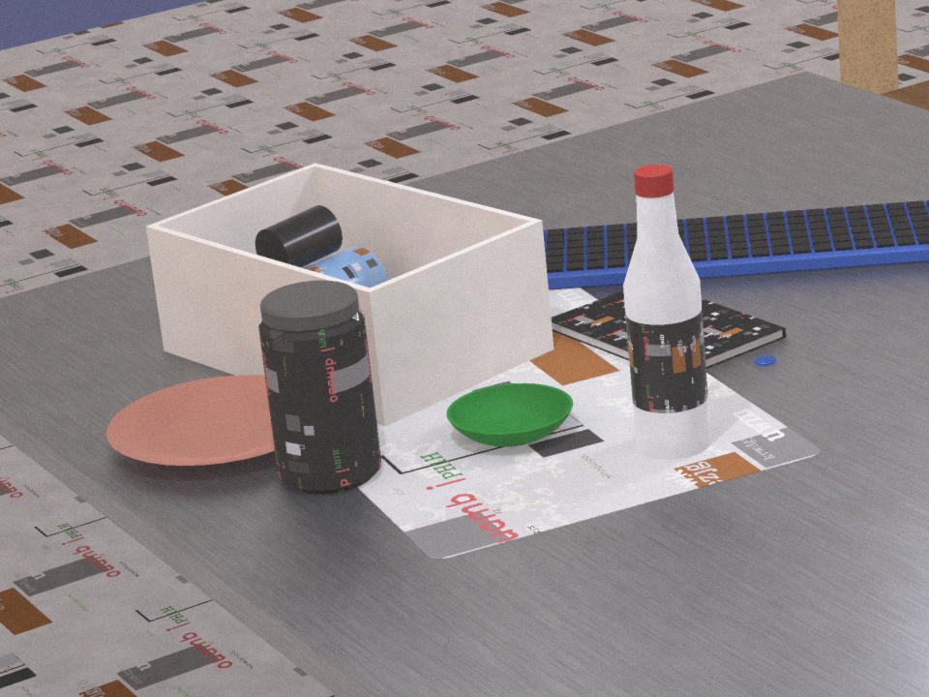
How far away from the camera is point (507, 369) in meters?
2.471

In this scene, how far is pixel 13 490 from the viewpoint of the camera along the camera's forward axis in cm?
453.3

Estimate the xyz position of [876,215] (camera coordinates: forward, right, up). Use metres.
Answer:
(2.695, 0.387, 0.125)

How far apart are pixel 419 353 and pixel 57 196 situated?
3.608 meters

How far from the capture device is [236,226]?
8.571 ft

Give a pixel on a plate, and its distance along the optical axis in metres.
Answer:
(196, 423), 2.419 metres

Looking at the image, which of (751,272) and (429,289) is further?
(751,272)

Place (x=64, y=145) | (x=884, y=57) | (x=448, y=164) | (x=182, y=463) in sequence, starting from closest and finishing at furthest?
(x=182, y=463), (x=884, y=57), (x=448, y=164), (x=64, y=145)

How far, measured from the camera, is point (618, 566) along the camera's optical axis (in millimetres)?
2103

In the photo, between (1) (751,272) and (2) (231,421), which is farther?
(1) (751,272)

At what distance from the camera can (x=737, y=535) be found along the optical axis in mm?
2131

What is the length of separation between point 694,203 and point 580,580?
81.4 centimetres

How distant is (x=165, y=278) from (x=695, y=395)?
1.793 ft

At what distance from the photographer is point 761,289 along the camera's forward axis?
8.506 feet

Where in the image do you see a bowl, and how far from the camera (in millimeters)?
(510,413), 2370 millimeters

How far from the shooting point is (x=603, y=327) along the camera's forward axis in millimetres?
2518

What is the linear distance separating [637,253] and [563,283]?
414 mm

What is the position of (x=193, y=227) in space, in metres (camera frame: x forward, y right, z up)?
(2.577, -0.244, 0.109)

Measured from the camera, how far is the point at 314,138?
20.009 ft
